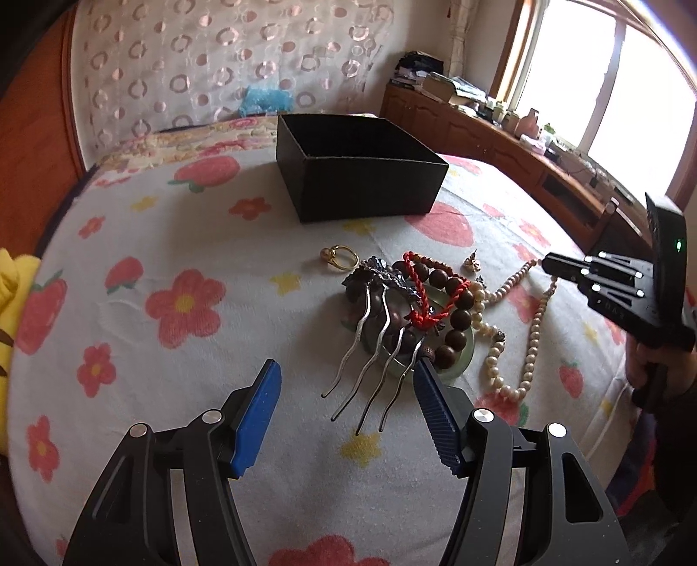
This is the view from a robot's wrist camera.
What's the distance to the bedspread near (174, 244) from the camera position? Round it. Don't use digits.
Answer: seventeen centimetres
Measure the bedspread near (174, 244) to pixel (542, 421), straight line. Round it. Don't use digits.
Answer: twenty-nine centimetres
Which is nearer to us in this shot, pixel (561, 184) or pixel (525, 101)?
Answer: pixel (561, 184)
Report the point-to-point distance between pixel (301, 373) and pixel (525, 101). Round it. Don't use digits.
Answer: two hundred twenty-four centimetres
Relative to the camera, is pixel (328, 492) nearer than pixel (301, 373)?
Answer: yes
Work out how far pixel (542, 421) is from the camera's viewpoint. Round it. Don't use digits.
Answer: thirteen centimetres
